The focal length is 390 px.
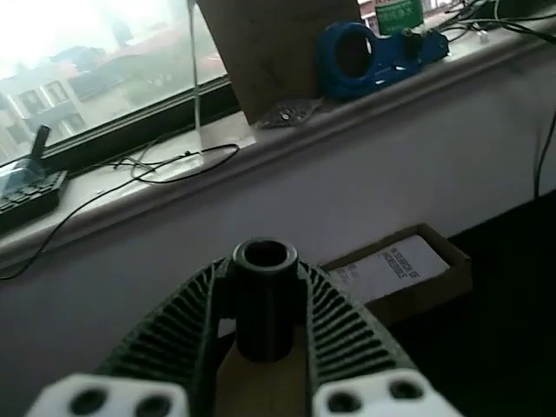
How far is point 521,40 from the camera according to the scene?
16.56 inches

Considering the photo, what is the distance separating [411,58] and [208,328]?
0.398 m

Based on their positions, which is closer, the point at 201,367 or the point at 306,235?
the point at 201,367

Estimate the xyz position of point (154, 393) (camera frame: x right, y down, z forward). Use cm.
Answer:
(-2.2, 3.5, 7.3)

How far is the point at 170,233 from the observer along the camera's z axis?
0.440m

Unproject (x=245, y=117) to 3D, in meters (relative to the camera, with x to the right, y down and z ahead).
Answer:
(-0.033, -0.099, 0.460)

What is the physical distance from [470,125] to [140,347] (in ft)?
1.551

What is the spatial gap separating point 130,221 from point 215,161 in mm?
112

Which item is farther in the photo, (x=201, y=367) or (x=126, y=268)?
(x=126, y=268)

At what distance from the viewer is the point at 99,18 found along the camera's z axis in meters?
0.595

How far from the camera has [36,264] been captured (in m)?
0.425

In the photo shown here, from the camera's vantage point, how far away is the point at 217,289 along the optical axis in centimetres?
11.9

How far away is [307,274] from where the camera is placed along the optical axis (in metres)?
0.125

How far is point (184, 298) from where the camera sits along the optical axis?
0.109 meters

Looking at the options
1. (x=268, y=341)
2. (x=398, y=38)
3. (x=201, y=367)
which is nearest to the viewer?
(x=201, y=367)

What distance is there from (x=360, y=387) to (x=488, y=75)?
1.479ft

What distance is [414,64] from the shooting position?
1.348ft

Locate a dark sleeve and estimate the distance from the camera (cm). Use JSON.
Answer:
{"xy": [263, 304], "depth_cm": 12.1}
